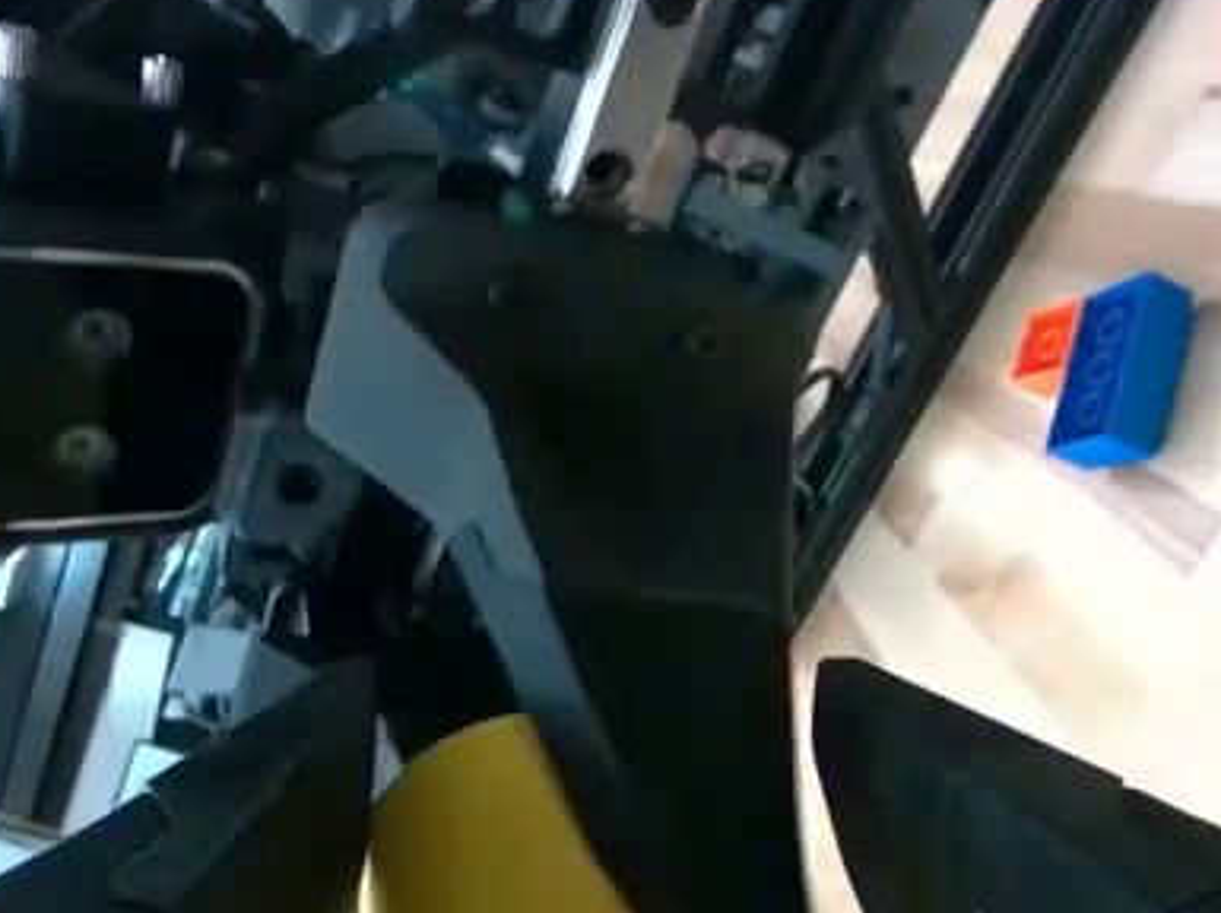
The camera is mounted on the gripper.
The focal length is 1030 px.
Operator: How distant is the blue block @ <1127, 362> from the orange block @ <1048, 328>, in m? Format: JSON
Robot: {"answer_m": 0.054}
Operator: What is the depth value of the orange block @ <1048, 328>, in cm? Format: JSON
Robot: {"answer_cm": 40.1}
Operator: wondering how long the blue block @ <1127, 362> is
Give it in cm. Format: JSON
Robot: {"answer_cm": 6.9}
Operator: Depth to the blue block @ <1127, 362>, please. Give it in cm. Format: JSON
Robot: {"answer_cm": 35.2}
